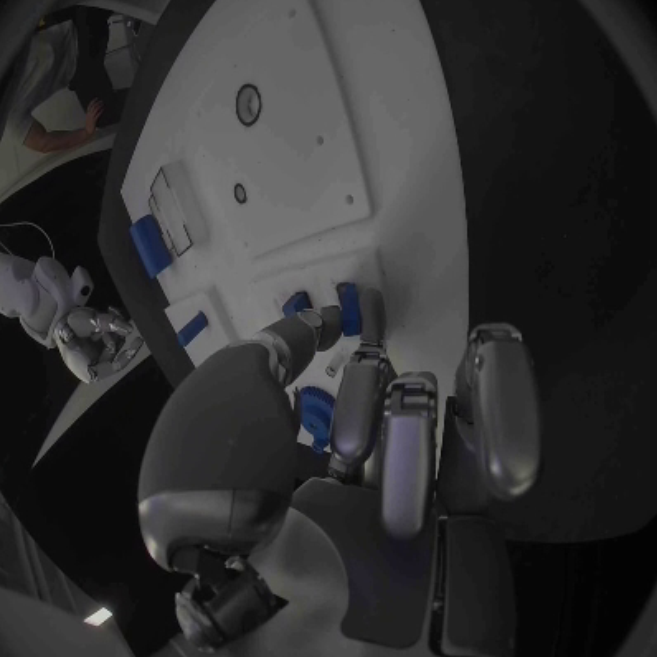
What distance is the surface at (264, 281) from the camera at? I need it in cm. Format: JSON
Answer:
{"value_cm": 17.7}
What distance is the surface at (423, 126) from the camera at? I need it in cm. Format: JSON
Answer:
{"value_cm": 9.1}
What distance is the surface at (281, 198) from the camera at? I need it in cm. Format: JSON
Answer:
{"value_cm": 13.5}
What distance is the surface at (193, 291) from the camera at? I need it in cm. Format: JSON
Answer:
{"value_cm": 25.5}
